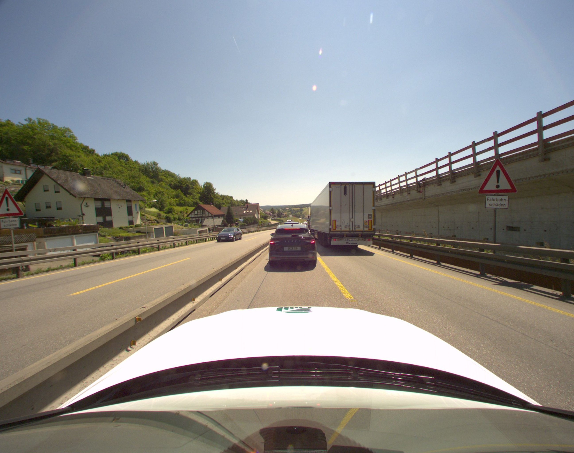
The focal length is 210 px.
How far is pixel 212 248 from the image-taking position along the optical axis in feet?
53.2

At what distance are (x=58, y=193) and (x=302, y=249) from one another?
159ft

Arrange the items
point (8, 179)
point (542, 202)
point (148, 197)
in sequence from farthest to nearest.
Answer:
point (148, 197)
point (8, 179)
point (542, 202)

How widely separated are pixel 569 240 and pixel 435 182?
260 inches

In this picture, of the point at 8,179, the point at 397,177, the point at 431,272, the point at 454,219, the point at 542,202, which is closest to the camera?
the point at 431,272

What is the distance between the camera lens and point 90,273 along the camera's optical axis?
7.73 metres

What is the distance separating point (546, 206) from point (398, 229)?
12418mm

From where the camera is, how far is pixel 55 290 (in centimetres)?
571

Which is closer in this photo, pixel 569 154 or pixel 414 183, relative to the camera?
pixel 569 154

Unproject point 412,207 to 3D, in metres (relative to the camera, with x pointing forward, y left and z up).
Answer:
(17.92, -10.10, 1.49)

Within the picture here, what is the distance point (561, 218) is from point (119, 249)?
20272mm

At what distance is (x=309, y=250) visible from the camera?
7.40 metres

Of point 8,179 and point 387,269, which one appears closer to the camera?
point 387,269

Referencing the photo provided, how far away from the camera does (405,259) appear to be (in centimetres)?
946

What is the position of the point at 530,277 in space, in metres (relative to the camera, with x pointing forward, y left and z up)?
(5.87, -6.55, -1.40)

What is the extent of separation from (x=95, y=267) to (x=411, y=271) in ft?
40.5

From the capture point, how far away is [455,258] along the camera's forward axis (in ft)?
28.3

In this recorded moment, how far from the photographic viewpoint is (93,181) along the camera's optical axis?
41.4m

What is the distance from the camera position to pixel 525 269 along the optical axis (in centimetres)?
499

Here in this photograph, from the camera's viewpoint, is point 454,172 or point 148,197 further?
point 148,197

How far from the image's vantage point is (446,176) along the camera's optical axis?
12.6 m

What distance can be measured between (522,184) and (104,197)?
5282 centimetres

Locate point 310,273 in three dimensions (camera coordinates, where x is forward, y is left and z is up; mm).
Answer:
(7046, -640, -1554)
